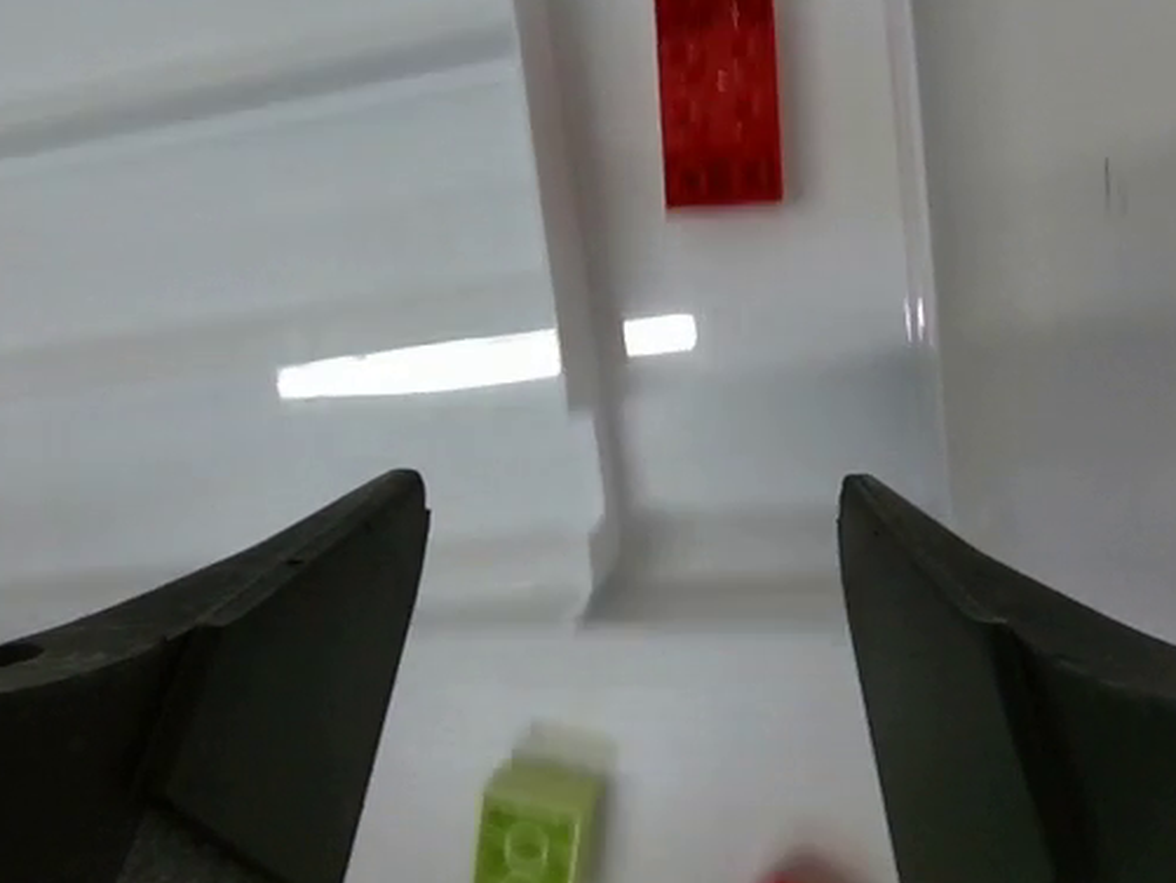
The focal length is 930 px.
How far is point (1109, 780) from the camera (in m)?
0.059
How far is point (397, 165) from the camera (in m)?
0.274
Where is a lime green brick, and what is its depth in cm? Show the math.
Position in the image: (536, 827)
Opposite edges: (477, 842), (585, 863)
Span in pixels = √((585 - 477)² + (863 - 842)²) = 110 px
True span ≈ 3.3 cm
Depth = focal length · true span / span in pixels = 930 · 3.3 / 110 = 27.9 cm
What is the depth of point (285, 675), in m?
0.098
